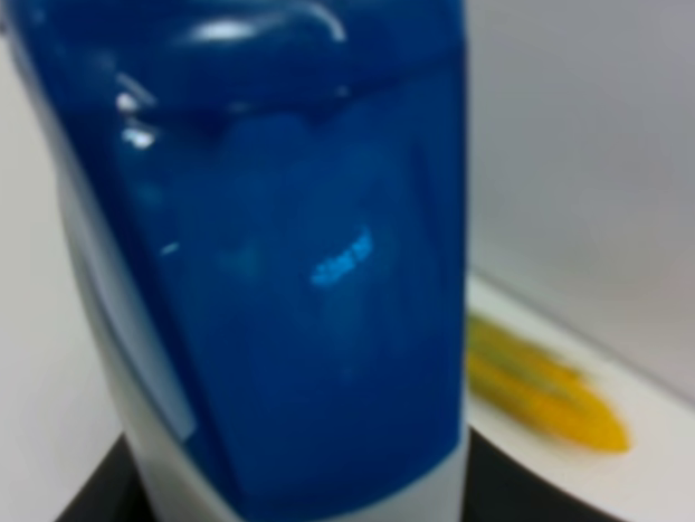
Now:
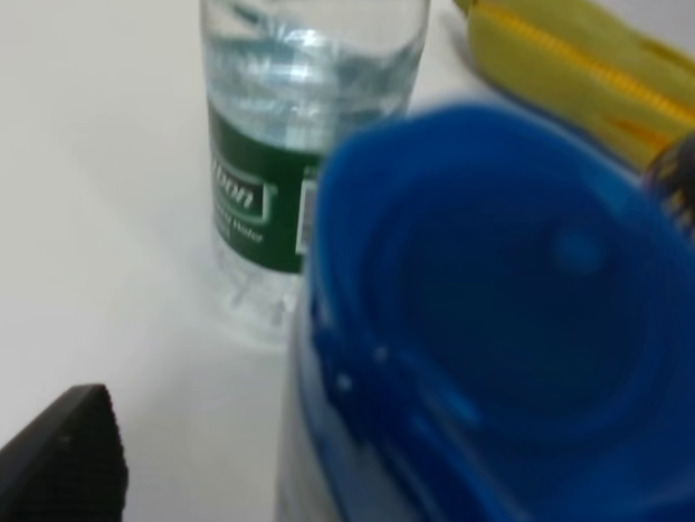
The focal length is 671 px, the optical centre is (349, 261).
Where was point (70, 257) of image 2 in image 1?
out of view
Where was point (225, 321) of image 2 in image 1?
out of view
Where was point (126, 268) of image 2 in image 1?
out of view
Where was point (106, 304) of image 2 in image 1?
out of view
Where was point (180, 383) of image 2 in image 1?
out of view
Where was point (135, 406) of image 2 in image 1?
out of view
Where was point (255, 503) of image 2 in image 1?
out of view
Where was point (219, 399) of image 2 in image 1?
out of view
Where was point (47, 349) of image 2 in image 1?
out of view
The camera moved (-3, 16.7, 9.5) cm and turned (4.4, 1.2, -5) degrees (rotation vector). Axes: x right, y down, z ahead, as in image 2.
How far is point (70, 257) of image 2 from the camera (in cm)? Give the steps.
Same point in image 1: out of view, so can't triangulate
Depth ≈ 23.7 cm
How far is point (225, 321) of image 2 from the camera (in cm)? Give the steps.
Same point in image 1: out of view, so can't triangulate
Depth ≈ 21.9 cm
